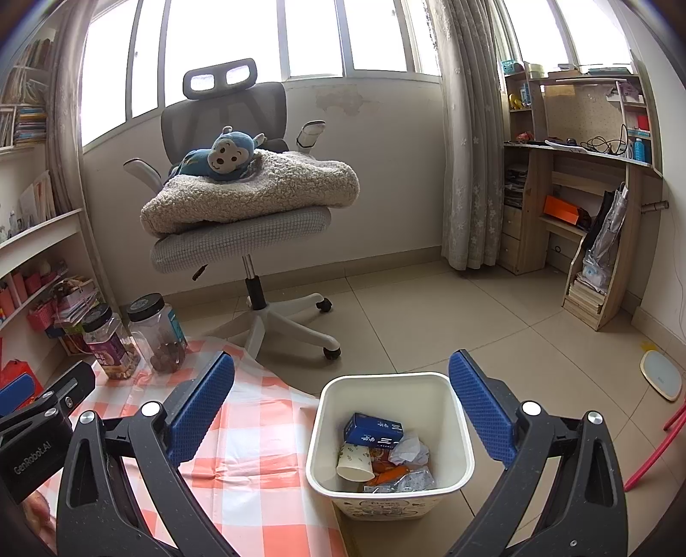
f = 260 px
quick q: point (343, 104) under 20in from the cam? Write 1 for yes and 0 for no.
0
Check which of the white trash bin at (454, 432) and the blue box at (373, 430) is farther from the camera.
blue box
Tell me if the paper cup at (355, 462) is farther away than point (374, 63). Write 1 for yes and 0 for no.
0
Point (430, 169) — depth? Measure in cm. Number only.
131.7
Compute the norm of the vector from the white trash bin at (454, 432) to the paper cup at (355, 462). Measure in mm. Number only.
200
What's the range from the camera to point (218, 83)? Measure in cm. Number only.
77.1
